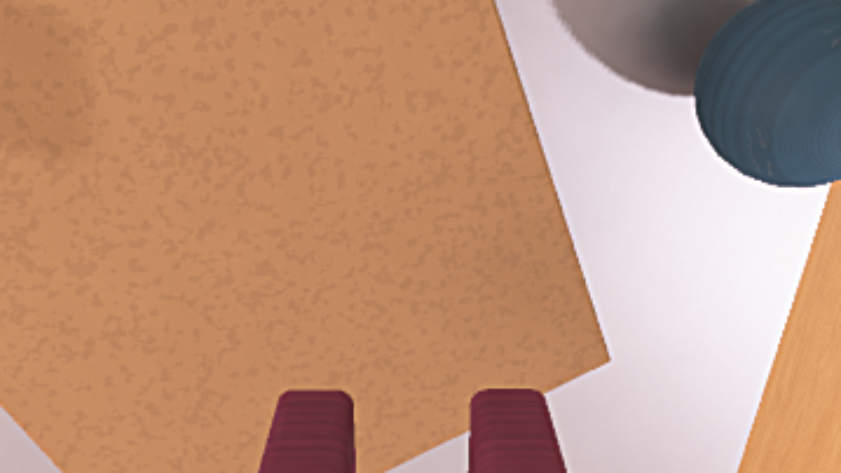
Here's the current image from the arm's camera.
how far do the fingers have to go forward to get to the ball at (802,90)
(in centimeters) 7.9 cm from the fingertips.
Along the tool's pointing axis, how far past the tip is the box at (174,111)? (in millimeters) 29 mm from the fingertips.
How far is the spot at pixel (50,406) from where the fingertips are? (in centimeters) Something like 6.4 cm.
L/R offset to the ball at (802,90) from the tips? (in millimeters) Close to 77 mm right.
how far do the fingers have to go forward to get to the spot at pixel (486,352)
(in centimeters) Roughly 4.4 cm ahead of the tips.
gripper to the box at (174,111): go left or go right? It's left for the box at (174,111).
